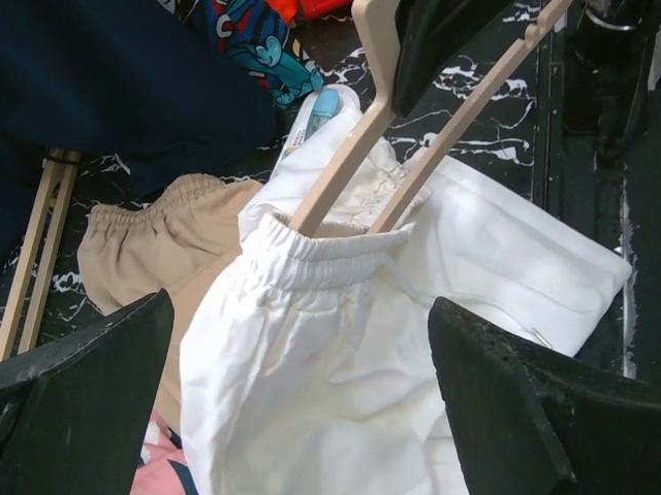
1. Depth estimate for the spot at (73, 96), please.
0.424 metres
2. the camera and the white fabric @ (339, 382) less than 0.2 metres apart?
no
